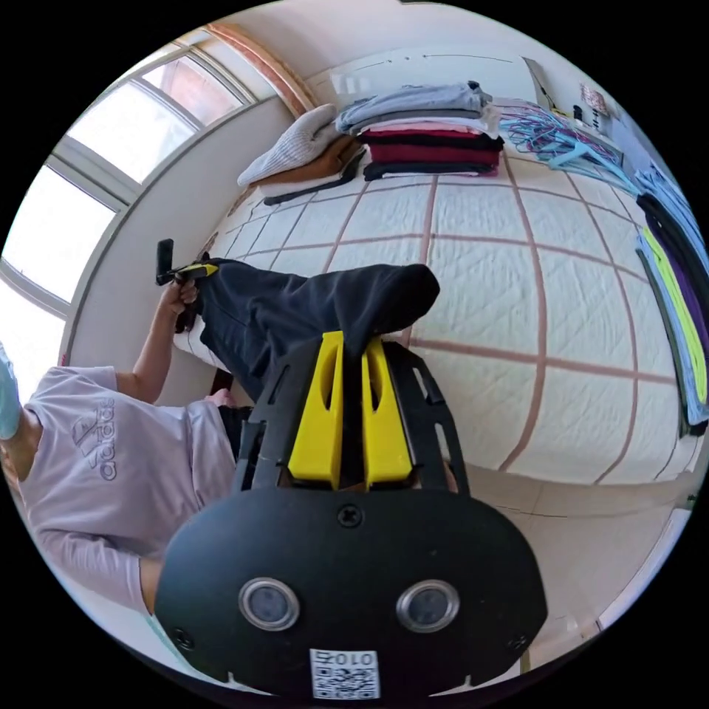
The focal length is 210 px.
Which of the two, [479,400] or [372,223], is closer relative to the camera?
[479,400]

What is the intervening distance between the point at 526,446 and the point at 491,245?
32.5 cm

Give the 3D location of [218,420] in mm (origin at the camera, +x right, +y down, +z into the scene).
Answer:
(-346, 148, 449)

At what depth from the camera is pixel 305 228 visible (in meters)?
0.498

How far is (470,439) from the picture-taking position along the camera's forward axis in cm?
25.6

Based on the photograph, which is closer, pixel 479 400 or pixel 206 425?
pixel 479 400

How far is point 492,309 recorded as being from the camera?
257 mm

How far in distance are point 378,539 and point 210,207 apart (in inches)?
63.27

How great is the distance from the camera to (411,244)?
338mm

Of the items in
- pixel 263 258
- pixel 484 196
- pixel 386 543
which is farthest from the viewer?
pixel 263 258

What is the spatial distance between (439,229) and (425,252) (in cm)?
7.0

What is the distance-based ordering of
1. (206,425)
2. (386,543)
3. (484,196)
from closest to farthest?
(386,543) → (484,196) → (206,425)

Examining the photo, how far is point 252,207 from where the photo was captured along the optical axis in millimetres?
765

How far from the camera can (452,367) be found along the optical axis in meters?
0.266

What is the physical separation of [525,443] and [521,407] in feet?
0.177

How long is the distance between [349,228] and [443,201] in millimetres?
222

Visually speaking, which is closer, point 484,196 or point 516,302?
point 516,302

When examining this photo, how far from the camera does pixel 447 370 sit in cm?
26.8

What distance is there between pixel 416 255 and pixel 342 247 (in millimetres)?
171

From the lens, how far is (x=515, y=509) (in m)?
0.583

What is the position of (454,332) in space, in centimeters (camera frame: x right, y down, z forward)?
(14.2, -4.2, 27.3)

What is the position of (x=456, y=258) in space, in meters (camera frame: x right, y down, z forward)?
(0.170, -0.174, 0.298)

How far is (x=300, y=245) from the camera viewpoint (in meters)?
0.479
